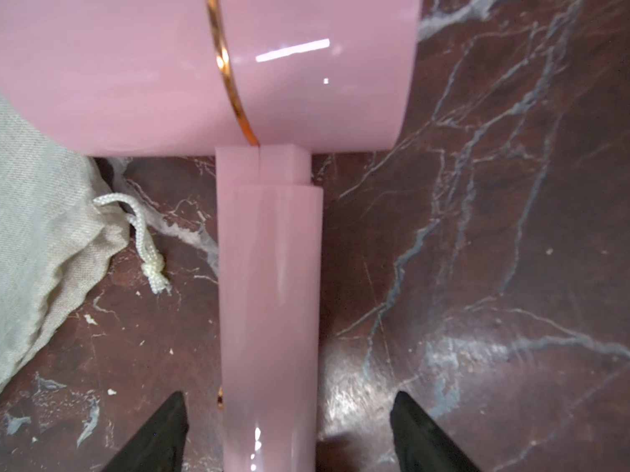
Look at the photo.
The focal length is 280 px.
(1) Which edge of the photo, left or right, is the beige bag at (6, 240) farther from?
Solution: right
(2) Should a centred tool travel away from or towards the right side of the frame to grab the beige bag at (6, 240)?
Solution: away from
